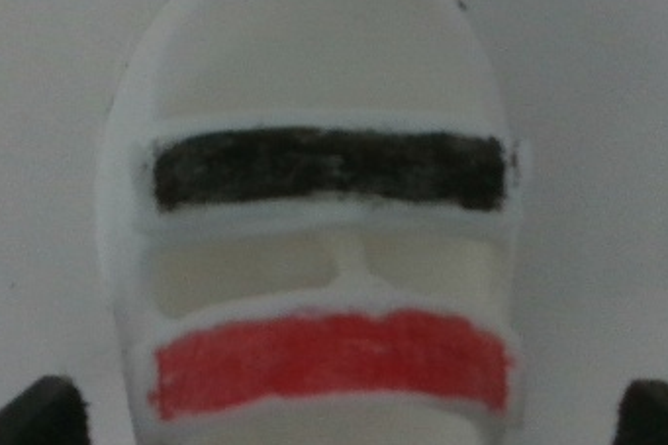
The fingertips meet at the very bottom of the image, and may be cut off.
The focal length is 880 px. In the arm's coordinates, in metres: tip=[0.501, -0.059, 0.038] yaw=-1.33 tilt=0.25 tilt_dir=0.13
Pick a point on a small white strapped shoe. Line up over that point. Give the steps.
Small white strapped shoe: pixel (314, 246)
Going straight down, the gripper lands at: (353, 440)
Error right in the image: about -0.005 m
Error up in the image: about 0.028 m
Image right, in the arm's axes = (cos(yaw), sin(yaw)) = (cos(-1.33), sin(-1.33)) = (0.238, -0.971)
Image up, in the arm's axes = (-sin(yaw), cos(yaw)) = (0.971, 0.238)
Move = error right * image right + error up * image up = -0.005 * (0.238, -0.971) + 0.028 * (0.971, 0.238) = (0.026, 0.012) m
Target = tip + move = (0.501, -0.059) + (0.026, 0.012) = (0.527, -0.047) m
Distance to move = sqrt(0.026^2 + 0.012^2) = 0.029 m
Lined up to begin with (within 0.02 m)? 0.029 >= 0.02, so no
